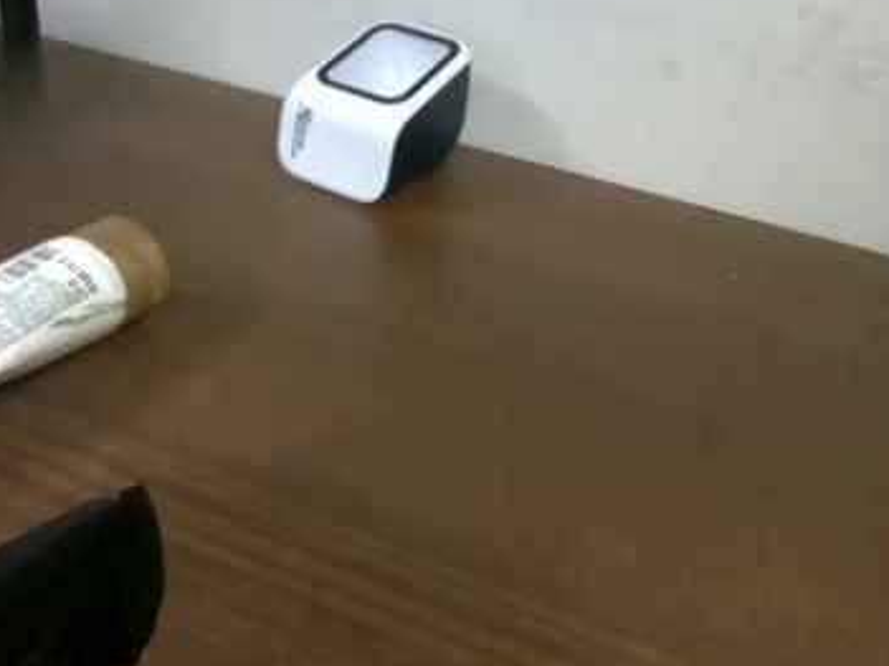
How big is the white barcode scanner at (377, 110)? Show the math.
Actual size ≈ 11.7 cm
Edges: (298, 84), (456, 137)
Apparent size = sqrt((456 - 298)^2 + (137 - 84)^2) = 167 px
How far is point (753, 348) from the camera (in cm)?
47.1
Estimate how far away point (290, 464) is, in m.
0.336
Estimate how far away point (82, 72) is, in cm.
67.0
